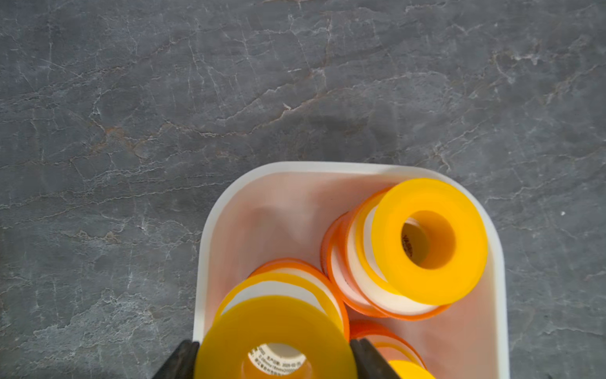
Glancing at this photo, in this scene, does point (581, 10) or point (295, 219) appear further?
point (581, 10)

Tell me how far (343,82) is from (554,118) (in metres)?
0.170

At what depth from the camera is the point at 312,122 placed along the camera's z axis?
0.222 metres

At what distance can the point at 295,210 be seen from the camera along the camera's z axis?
20.7cm

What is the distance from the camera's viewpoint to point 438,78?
236 millimetres

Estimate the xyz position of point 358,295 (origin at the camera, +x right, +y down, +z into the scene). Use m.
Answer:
(0.033, 0.061, 0.164)

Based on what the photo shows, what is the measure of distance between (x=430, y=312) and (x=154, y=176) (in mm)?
215

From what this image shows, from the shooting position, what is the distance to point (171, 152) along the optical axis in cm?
21.0

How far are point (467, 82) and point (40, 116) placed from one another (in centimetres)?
36.3

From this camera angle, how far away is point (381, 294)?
15.6 cm

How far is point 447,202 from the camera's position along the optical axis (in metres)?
0.145

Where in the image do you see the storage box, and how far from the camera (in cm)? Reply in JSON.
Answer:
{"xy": [326, 166], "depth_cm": 15.3}

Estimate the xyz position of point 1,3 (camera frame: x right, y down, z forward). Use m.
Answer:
(-0.275, -0.159, 0.216)

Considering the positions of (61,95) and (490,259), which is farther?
(61,95)

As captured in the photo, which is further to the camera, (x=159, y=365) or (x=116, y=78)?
(x=116, y=78)

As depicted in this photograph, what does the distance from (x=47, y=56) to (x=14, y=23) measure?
0.149 feet

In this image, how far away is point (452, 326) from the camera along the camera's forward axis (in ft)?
0.573

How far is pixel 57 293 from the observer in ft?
0.614
